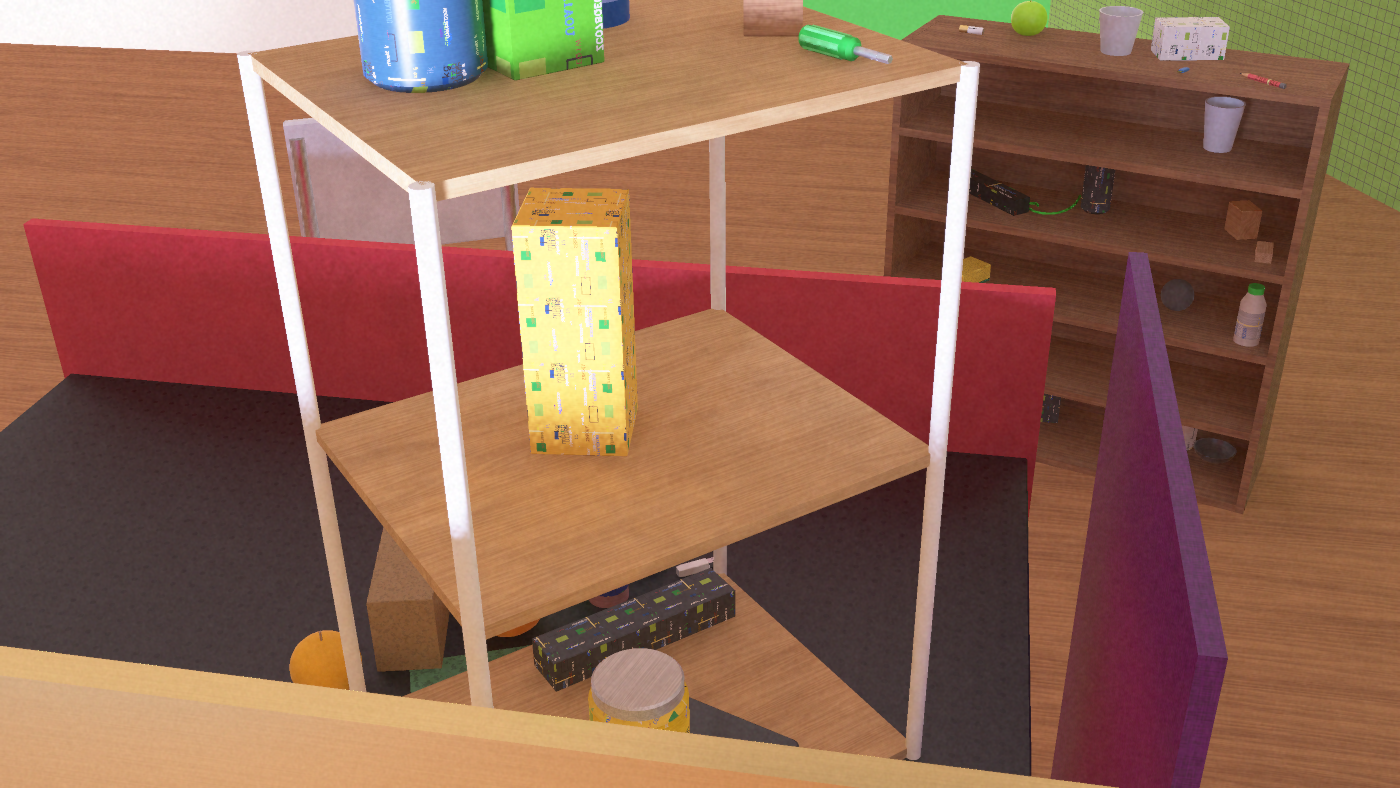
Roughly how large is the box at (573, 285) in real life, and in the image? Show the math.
Real span ≈ 20.9 cm
Edge pixels: (569, 188), (580, 454)
Span in the image = √((580 − 569)² + (454 − 188)²) = 266 px
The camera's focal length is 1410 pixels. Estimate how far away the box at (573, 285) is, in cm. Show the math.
Depth = focal length × real span ÷ span in the image = 1410 × 20.9 ÷ 266 = 110.8 cm
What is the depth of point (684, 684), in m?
1.16
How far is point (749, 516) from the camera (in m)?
1.04
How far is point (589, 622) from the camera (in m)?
1.38
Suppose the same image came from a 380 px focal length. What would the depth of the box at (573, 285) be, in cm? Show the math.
Depth = focal length × real span ÷ span in the image = 380 × 20.9 ÷ 266 = 29.9 cm
